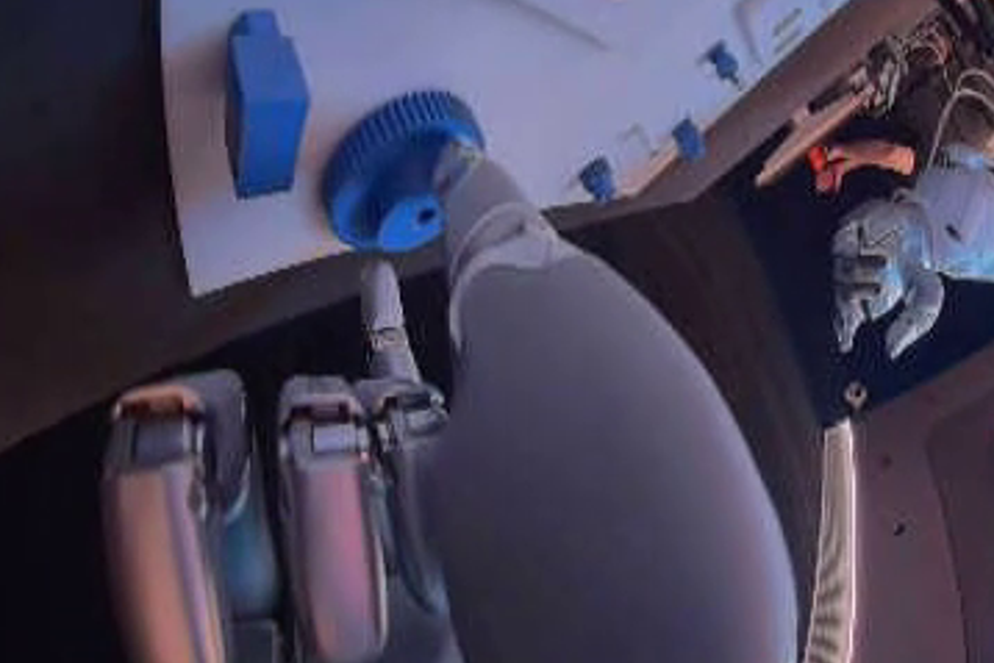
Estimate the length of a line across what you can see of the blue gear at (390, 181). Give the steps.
True span ≈ 5.4 cm
Edges: (356, 251), (437, 89)
Span in the image = √((437 − 356)² + (251 − 89)²) = 181 px
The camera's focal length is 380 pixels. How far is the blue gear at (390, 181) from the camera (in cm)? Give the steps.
Distance from the camera = focal length × true span / span in the image = 380 × 5.4 / 181 = 11.3 cm
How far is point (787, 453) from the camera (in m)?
1.339
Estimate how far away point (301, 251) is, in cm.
14.5
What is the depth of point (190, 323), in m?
0.143
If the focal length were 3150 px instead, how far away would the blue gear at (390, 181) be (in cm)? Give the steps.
Distance from the camera = focal length × true span / span in the image = 3150 × 5.4 / 181 = 94.0 cm
